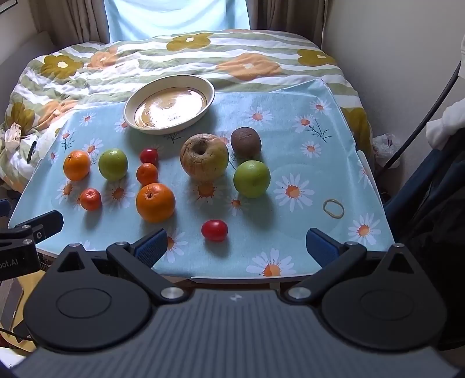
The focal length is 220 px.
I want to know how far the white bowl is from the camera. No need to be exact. Looks like 18 inches.
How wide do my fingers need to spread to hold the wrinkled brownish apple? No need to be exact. About 3 inches across.
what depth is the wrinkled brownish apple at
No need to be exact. Estimated at 12 inches.
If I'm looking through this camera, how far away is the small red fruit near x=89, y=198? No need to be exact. About 12 inches.
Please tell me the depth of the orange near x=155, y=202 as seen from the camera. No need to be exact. That's 11 inches.
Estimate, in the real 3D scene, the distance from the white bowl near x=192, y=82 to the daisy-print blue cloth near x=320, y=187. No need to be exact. That's roughly 14 inches.
